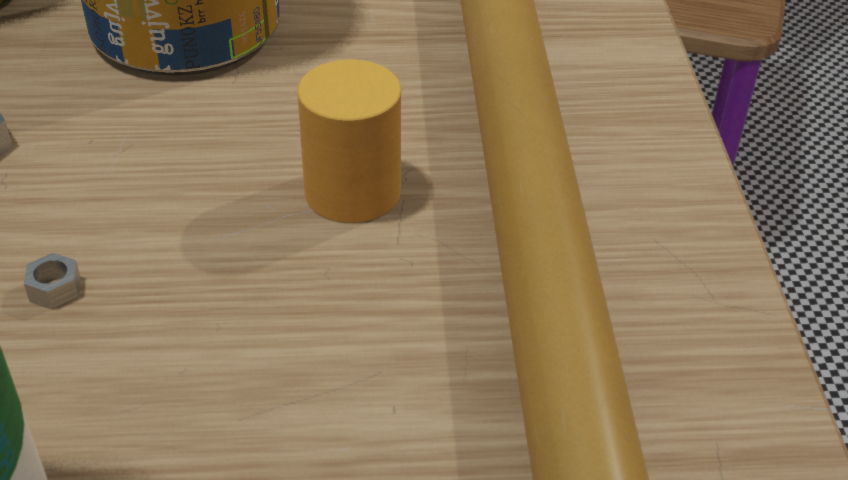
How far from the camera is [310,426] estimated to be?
27.3 centimetres

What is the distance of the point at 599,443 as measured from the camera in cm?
23.9

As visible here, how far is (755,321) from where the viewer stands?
301 millimetres

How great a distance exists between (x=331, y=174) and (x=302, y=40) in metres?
0.10

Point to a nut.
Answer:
(49, 272)

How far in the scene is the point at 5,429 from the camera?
209 millimetres

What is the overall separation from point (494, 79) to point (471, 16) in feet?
0.14

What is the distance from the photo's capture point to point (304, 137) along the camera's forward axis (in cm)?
31.4

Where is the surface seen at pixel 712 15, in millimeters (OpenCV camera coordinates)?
(336, -262, 1323)

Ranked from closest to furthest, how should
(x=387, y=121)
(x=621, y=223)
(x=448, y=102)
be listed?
1. (x=387, y=121)
2. (x=621, y=223)
3. (x=448, y=102)

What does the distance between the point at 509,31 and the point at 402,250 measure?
0.08 metres

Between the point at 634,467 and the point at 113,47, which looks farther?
the point at 113,47

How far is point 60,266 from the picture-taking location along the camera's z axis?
11.97 inches

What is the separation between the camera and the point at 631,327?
29.8 centimetres

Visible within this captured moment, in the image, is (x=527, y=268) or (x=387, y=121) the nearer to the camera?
(x=527, y=268)

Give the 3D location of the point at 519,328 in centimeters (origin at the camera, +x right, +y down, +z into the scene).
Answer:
(2.3, 2.1, 27.2)

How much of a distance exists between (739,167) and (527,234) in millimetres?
1638

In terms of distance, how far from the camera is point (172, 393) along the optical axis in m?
0.28
